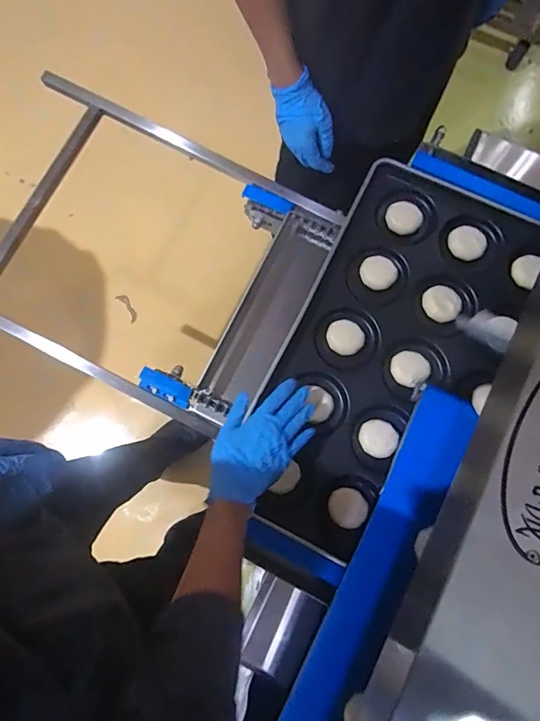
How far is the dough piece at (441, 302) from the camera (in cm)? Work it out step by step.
Opposite edges: (421, 304), (462, 304)
Physical span: about 6.4 cm
Apparent span = 462 - 421 = 41 px
Focal length: about 430 px
Distance from the camera = focal length * physical span / apparent span = 430 * 6.4 / 41 = 67.1 cm
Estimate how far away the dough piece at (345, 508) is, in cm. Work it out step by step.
Opposite edges: (348, 487), (348, 530)
Physical span: about 6.2 cm
Apparent span = 530 - 487 = 43 px
Distance from the camera = focal length * physical span / apparent span = 430 * 6.2 / 43 = 62.0 cm
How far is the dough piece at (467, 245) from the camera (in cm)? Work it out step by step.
Opposite edges: (446, 243), (487, 243)
Physical span: about 6.6 cm
Apparent span = 487 - 446 = 41 px
Distance from the camera = focal length * physical span / apparent span = 430 * 6.6 / 41 = 69.2 cm
